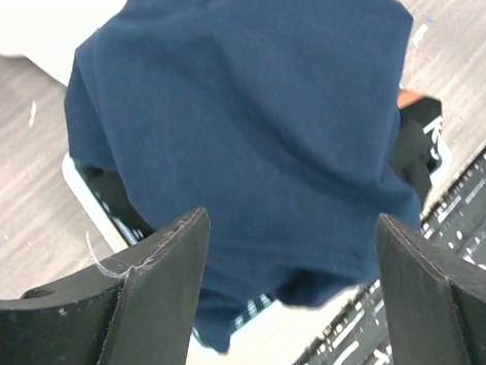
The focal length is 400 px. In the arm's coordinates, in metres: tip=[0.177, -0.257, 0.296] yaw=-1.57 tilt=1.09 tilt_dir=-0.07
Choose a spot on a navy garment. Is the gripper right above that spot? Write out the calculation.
Navy garment: at (238, 109)
Where the gripper would land: (270, 234)
Offset right in the picture ≈ -0.022 m
Offset up in the picture ≈ 0.077 m
Picture right, in the arm's axes = (cos(yaw), sin(yaw)) = (cos(-1.57), sin(-1.57)) = (0.001, -1.000)
Picture up, in the arm's axes = (-sin(yaw), cos(yaw)) = (1.000, 0.001)
Move = offset right * picture right + offset up * picture up = -0.022 * (0.001, -1.000) + 0.077 * (1.000, 0.001) = (0.077, 0.022) m
Goal = tip + move = (0.177, -0.257) + (0.077, 0.022) = (0.254, -0.235) m
Distance to move = sqrt(0.077^2 + 0.022^2) = 0.080 m
Lined up (within 0.02 m)? 0.080 >= 0.02, so no
